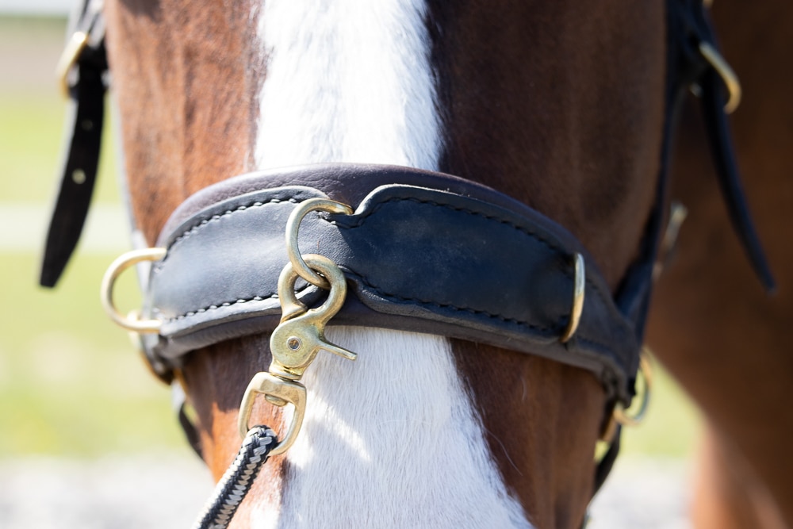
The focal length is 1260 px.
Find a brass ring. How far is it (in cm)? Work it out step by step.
Pixel: (293, 235)
Opposite edges: (300, 276), (317, 198)
Size in pixels = sqrt((317 - 300)^2 + (276 - 198)^2) = 80 px
Real size: about 3.3 cm
Distance from the camera = focal length * real size / size in pixels = 1260 * 3.3 / 80 = 52.0 cm
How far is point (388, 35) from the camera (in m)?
0.55
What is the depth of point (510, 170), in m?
0.57
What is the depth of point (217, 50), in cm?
58.4
